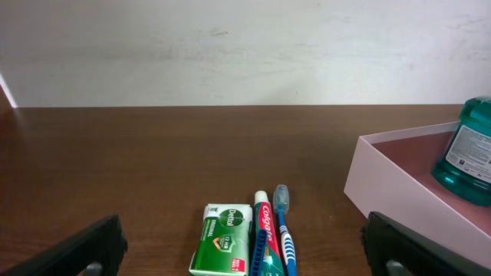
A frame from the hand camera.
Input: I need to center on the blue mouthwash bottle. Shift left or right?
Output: Right
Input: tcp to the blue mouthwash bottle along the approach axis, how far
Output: 20.7 centimeters
